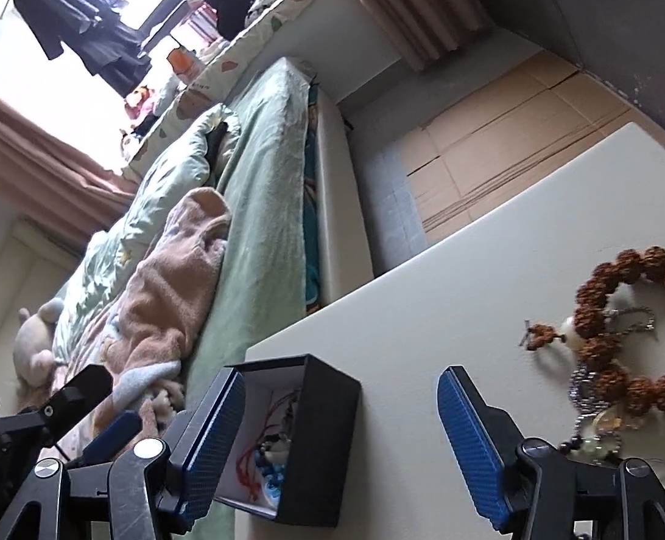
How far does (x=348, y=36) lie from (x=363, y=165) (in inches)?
24.40

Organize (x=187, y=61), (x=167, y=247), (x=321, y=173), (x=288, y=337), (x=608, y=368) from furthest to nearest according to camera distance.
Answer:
(x=187, y=61) > (x=321, y=173) > (x=167, y=247) > (x=288, y=337) > (x=608, y=368)

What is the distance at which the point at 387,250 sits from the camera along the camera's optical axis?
102.8 cm

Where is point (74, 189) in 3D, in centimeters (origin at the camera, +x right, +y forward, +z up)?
(-143.1, 169.3, 45.6)

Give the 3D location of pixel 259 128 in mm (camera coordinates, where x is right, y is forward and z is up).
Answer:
(-191, 917, 369)

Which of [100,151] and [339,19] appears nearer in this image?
[339,19]

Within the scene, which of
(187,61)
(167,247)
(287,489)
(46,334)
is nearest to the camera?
(287,489)

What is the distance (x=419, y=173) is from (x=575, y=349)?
101.0 centimetres

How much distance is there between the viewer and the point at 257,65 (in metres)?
1.46

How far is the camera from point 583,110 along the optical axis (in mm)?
771

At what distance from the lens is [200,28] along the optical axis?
6.245ft

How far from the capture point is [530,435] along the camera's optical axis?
17.3 centimetres

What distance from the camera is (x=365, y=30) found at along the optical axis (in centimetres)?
137.4

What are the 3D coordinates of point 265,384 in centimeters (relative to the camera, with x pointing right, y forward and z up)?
(-6.0, 32.4, -10.3)

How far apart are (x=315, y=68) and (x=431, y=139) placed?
701 mm

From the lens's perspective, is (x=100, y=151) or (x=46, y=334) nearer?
(x=46, y=334)

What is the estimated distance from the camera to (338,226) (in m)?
0.84

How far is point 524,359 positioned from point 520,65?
1255mm

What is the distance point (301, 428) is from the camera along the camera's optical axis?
0.719ft

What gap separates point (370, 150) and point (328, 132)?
0.27m

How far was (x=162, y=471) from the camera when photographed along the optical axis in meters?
0.07

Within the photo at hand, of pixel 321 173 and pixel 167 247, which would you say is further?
pixel 321 173

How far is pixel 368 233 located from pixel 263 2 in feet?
3.99
